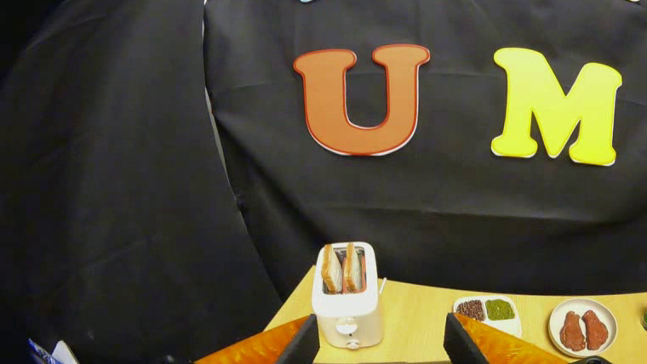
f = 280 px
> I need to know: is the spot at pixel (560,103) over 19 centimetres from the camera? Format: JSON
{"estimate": true}
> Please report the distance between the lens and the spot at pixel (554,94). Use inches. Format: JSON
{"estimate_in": 15.4}
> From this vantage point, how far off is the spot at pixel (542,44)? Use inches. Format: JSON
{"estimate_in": 14.2}
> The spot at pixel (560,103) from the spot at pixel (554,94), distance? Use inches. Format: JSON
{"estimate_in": 1.0}
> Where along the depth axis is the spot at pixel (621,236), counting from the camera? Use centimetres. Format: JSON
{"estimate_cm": 36.7}
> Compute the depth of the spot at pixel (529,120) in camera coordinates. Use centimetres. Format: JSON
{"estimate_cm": 44.0}
